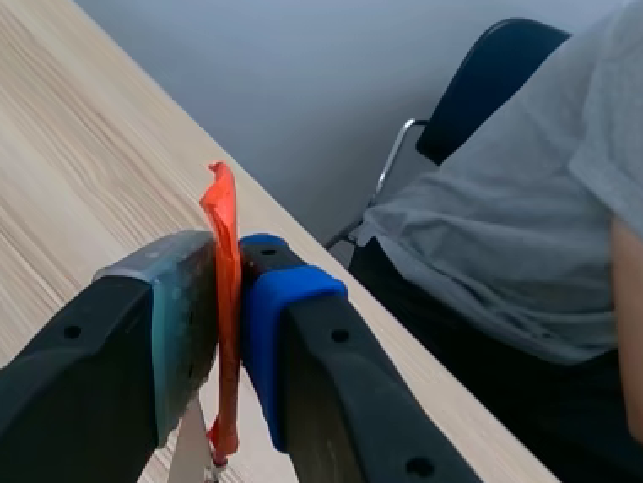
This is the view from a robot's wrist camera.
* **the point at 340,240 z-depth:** 42.8 inches.
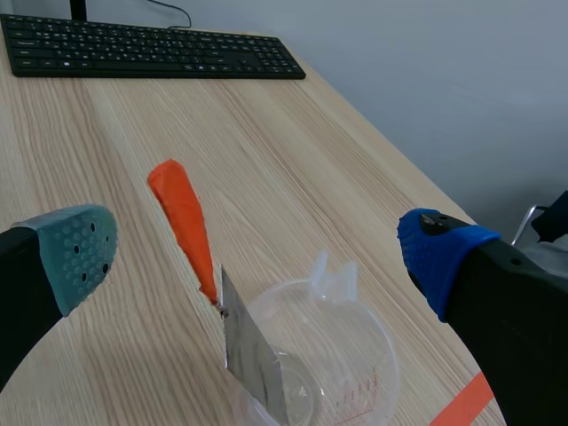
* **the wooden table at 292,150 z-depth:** 17.8 inches.
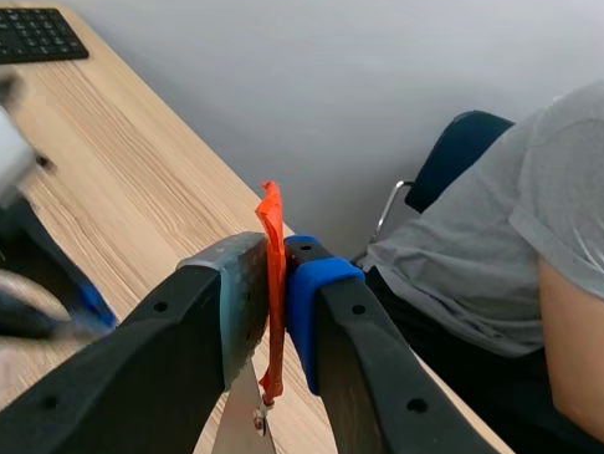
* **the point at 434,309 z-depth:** 30.7 inches.
